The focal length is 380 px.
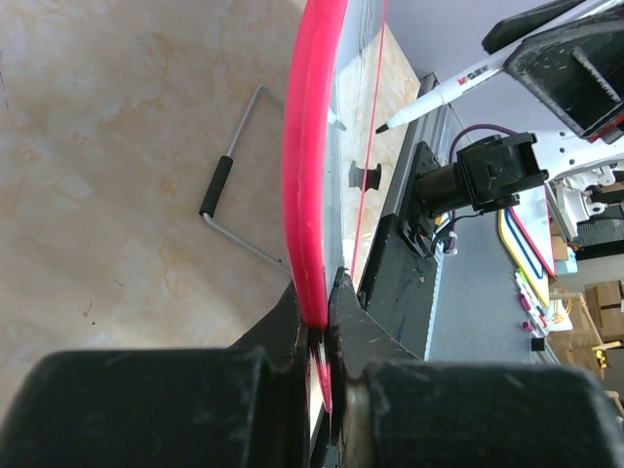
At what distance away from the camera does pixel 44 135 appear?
209 millimetres

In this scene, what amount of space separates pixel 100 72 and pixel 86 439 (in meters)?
0.270

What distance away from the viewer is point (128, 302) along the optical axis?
22.2 cm

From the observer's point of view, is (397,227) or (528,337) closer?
(397,227)

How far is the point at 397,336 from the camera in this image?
419 mm

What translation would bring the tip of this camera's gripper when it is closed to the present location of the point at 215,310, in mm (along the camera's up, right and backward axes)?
(-34, -71, -115)

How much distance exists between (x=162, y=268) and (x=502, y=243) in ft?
2.441

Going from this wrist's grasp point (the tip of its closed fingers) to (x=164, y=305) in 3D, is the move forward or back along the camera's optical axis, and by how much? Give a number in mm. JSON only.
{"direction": "forward", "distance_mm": 88}

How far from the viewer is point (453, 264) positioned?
586 mm

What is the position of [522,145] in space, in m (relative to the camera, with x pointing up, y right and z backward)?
(0.105, 0.242, -0.445)

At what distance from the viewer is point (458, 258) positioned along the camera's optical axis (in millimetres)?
608

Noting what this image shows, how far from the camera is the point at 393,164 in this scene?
52.1 centimetres

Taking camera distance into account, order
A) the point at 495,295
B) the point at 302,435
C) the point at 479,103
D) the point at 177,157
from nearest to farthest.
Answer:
the point at 302,435 < the point at 177,157 < the point at 495,295 < the point at 479,103

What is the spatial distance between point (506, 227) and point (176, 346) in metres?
0.763

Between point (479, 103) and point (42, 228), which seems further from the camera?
point (479, 103)

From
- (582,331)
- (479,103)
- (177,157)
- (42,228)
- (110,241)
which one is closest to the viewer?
(42,228)

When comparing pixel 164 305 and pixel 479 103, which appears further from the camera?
pixel 479 103

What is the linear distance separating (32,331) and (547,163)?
50.3cm

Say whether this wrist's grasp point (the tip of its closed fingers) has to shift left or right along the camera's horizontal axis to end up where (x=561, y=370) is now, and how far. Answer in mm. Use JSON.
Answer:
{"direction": "right", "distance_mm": 21}

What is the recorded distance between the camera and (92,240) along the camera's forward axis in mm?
215

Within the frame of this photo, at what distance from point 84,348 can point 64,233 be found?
63 mm

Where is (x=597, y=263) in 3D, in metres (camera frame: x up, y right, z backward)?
(-0.310, 2.989, -4.016)

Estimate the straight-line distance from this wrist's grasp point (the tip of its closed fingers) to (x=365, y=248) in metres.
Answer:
0.280

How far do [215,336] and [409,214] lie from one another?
0.324 meters

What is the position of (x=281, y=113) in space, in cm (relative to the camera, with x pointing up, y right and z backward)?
(11.6, -3.4, -36.4)

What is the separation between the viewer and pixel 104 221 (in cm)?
22.3

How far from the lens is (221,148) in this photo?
301mm
